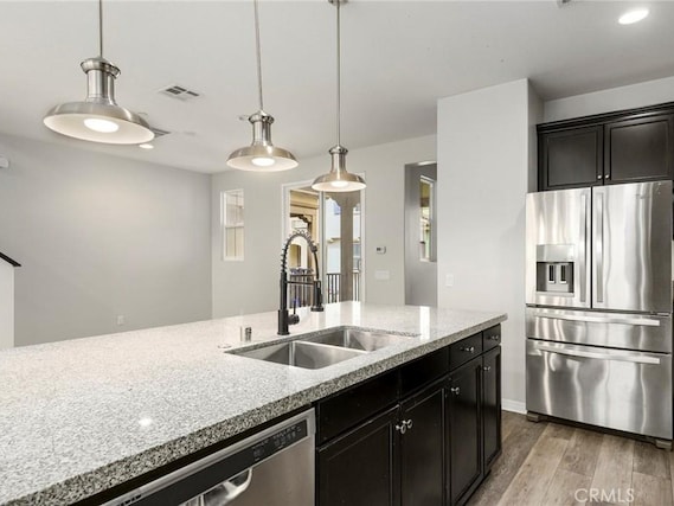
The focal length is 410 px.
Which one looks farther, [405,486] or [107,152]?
[107,152]

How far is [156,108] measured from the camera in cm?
410

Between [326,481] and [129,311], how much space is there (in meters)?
5.75

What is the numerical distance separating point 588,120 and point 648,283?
4.84 feet

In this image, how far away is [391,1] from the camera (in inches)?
94.8

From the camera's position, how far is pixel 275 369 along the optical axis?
137 cm

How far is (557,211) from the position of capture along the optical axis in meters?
3.16

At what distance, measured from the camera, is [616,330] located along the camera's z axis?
9.69ft

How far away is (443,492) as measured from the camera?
1896 mm

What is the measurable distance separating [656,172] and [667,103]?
0.53 meters

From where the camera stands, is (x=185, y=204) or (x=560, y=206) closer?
(x=560, y=206)

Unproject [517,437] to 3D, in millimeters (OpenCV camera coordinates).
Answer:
(1329, 1364, 3016)

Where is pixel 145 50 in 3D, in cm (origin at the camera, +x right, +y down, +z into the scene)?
(-138, -146, 295)

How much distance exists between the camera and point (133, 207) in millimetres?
6142

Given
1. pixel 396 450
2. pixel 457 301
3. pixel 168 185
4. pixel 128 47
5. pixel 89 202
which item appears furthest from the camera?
pixel 168 185

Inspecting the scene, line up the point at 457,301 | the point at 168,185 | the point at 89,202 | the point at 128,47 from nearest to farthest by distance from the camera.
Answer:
1. the point at 128,47
2. the point at 457,301
3. the point at 89,202
4. the point at 168,185

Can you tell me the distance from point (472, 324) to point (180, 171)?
5.99 m

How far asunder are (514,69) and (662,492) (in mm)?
3006

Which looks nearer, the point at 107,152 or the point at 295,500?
the point at 295,500

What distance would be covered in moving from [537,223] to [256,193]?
4.58m

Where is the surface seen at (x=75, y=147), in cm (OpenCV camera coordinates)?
(-349, -141, 548)

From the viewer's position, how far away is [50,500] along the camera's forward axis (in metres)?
0.67

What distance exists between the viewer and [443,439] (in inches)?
74.7
